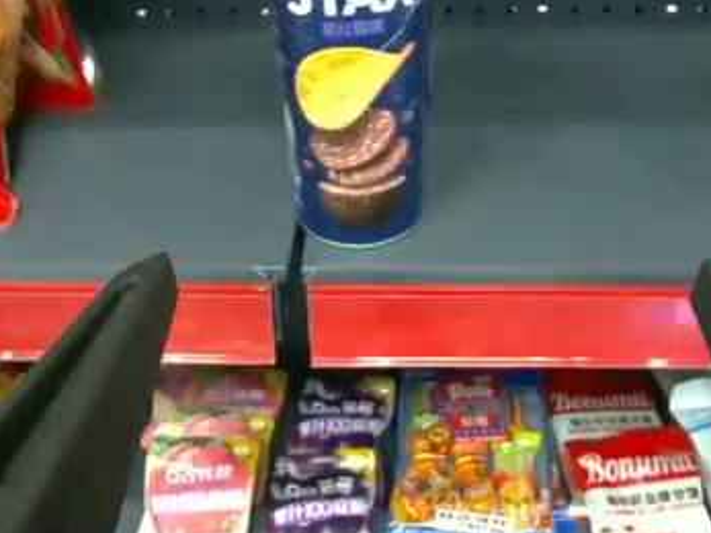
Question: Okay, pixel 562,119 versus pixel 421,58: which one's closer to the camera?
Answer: pixel 421,58

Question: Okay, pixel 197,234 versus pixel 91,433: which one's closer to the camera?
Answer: pixel 91,433

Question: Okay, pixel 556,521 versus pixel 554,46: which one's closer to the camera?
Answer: pixel 554,46

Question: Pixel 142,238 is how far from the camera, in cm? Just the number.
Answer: 35.5

